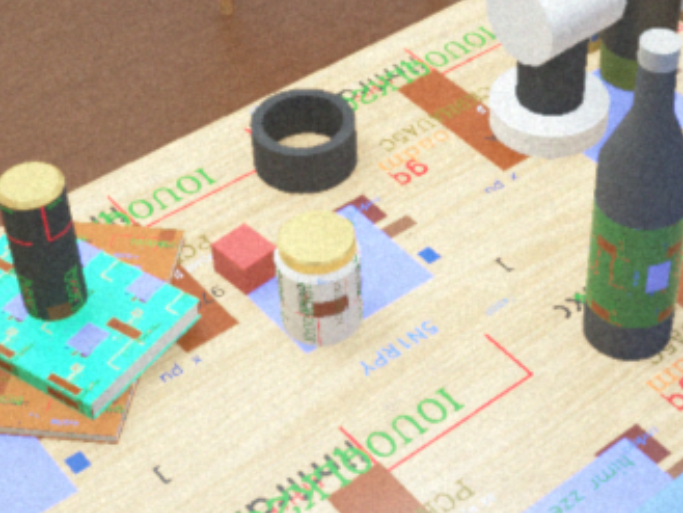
- How far back from the lens is the book at (73,345)? Answer in cm.
= 126
- How far back from the lens is the block at (243,258)? Answer in cm.
= 132
- How far back from the lens is the spot at (331,316)? Answer in cm.
= 125
- How far back from the lens is the spot at (549,133)? Answer in cm.
= 142
- How far back from the lens is the spot at (129,310)? Answer in cm.
= 128
- How far back from the lens is the spot at (617,291)? Answer in cm.
= 121
